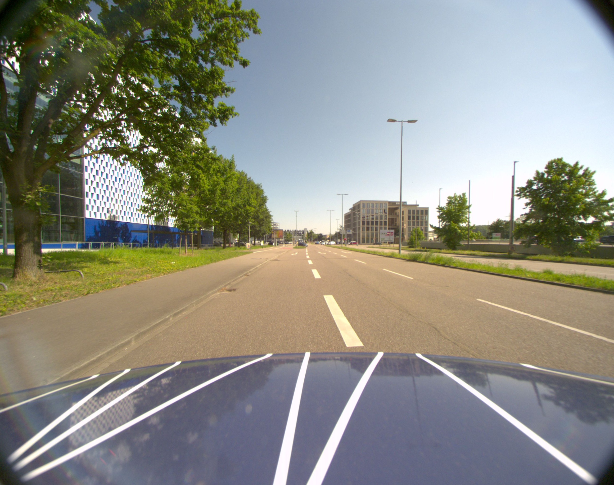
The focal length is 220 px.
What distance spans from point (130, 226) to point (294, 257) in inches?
1085

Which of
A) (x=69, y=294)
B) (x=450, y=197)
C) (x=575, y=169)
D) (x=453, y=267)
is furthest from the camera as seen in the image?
(x=450, y=197)

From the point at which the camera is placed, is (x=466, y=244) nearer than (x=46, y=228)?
No

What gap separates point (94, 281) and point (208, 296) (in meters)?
5.40

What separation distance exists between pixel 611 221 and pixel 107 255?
131 ft

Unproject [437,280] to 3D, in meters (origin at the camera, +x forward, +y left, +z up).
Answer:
(8.60, -5.16, -1.42)

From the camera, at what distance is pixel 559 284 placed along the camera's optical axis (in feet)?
23.3

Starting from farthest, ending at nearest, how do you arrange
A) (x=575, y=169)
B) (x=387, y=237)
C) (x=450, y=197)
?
(x=387, y=237)
(x=450, y=197)
(x=575, y=169)

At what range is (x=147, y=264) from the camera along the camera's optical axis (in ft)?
39.2

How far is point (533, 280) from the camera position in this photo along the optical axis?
24.7 feet

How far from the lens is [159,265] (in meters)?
12.1

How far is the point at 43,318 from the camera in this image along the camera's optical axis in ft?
14.8

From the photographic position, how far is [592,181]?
21.6 meters

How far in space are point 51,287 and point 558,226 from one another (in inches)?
1484

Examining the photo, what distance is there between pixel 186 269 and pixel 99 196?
26.4 m

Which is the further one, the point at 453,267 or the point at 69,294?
the point at 453,267

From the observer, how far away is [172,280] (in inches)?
350

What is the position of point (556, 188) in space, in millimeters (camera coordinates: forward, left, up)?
(22428, -25791, 5846)

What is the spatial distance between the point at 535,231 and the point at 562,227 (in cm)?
193

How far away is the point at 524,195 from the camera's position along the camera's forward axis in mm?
25009

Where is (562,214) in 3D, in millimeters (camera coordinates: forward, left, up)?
(21942, -25836, 3110)

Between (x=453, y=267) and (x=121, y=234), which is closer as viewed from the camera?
(x=453, y=267)

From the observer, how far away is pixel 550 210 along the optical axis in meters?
22.2
